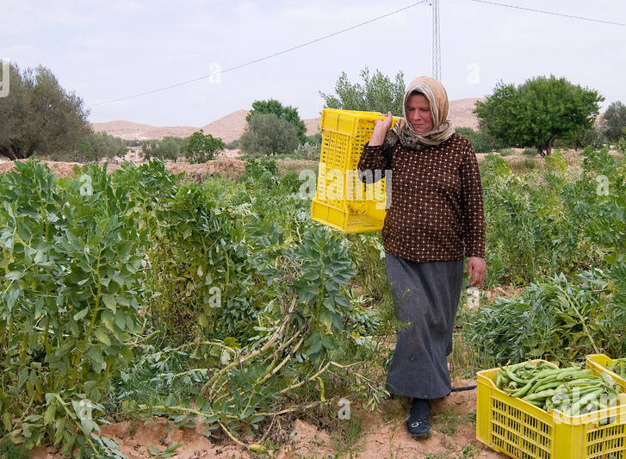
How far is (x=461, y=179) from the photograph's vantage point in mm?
3898

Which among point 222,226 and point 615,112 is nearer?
point 222,226

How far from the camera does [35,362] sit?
3.54 m

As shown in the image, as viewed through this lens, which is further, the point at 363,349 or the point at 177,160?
the point at 177,160

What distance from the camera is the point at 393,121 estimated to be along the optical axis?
156 inches

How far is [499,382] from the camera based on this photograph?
12.0 feet

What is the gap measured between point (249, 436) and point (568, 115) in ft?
115

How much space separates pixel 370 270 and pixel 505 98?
32934mm

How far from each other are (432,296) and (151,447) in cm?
162

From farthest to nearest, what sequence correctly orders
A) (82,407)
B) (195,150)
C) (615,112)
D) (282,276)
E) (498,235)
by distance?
1. (615,112)
2. (195,150)
3. (498,235)
4. (282,276)
5. (82,407)

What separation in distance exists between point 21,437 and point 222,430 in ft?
3.12

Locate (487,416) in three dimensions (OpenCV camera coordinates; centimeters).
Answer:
(91, 97, 368)

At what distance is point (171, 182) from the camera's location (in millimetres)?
4563

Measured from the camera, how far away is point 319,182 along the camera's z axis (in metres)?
4.39

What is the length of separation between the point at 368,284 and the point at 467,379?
152 centimetres

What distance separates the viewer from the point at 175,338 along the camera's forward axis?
4700 millimetres

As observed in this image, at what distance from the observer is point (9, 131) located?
29.3 metres

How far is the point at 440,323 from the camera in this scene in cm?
390

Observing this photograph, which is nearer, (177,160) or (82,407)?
(82,407)

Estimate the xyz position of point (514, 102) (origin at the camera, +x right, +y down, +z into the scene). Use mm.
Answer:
(10182, -6436, 35800)

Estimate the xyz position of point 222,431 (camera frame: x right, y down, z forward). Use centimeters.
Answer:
(-46, 104, 373)

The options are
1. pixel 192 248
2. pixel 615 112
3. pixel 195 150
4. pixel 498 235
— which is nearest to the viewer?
pixel 192 248

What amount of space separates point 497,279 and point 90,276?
4.63 m
